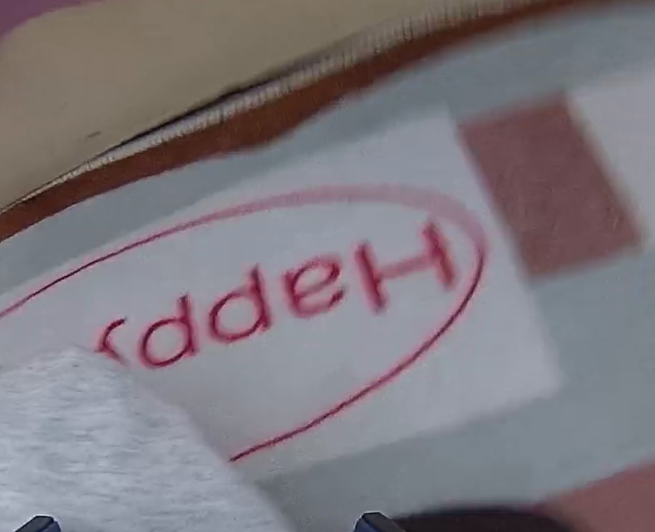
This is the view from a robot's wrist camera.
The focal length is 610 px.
**How far off is the surface at (187, 179) from whoever took this picture? Answer in millimeters.**
230 mm

**Could you estimate how far the surface at (330, 253) is from the camera? Answer in millimeters.**
195 mm

**Which is nearest the camera out of the surface at (152, 177) and the surface at (479, 492)?**
The surface at (479, 492)

**What depth does the camera see the surface at (386, 349) at? Answer in millimeters.**
176 mm

**Which is nearer to the camera, would you say: the surface at (1, 277) or the surface at (310, 441)?**
The surface at (310, 441)

